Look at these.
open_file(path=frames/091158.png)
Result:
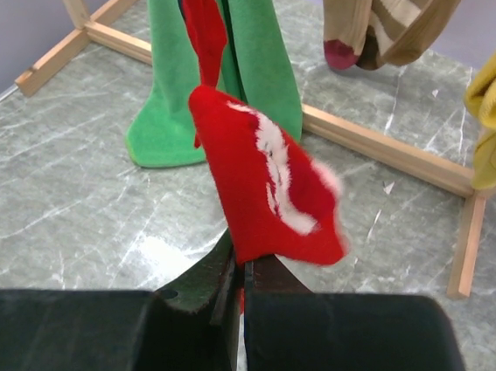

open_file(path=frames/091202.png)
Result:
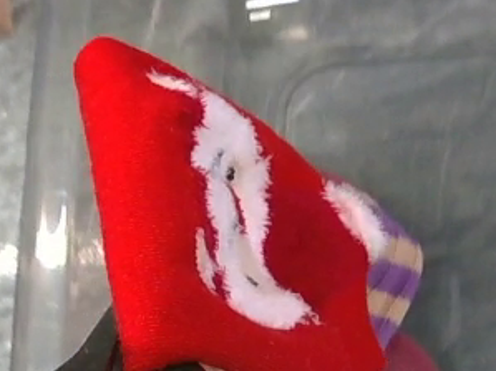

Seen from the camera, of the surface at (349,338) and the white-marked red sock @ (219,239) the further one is the surface at (349,338).
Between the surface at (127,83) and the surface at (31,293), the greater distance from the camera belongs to the surface at (31,293).
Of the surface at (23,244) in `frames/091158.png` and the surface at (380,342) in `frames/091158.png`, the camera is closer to the surface at (380,342) in `frames/091158.png`.
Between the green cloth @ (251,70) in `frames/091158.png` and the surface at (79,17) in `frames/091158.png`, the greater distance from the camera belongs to the surface at (79,17) in `frames/091158.png`.
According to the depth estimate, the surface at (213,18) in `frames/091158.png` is 0.21 m from the camera.
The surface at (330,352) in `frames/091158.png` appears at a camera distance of 0.03 m.
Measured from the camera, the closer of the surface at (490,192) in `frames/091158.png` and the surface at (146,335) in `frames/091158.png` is the surface at (146,335) in `frames/091158.png`.
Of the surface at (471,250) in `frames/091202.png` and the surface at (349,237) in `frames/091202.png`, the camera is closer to the surface at (349,237) in `frames/091202.png`.
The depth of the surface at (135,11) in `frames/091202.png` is 0.32 m.
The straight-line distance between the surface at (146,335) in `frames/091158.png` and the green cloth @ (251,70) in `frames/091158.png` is 0.36 m.
